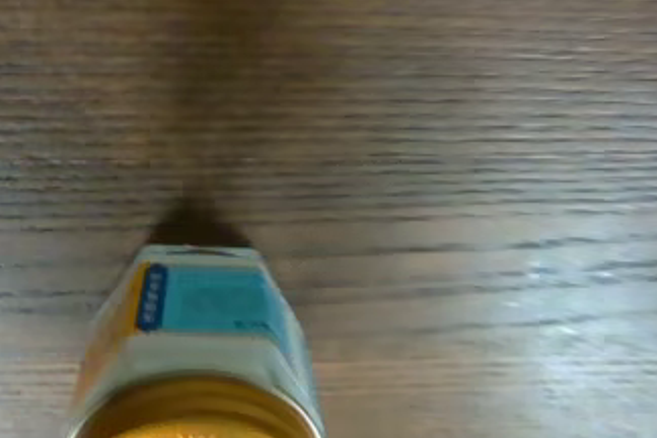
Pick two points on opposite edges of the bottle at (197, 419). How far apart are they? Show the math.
Real size: about 3.8 cm
Edges: (69, 419), (319, 419)
Size in pixels = 319 - 69 = 250 px
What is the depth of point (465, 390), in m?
0.160
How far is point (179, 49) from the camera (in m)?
0.114
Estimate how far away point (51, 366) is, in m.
0.146
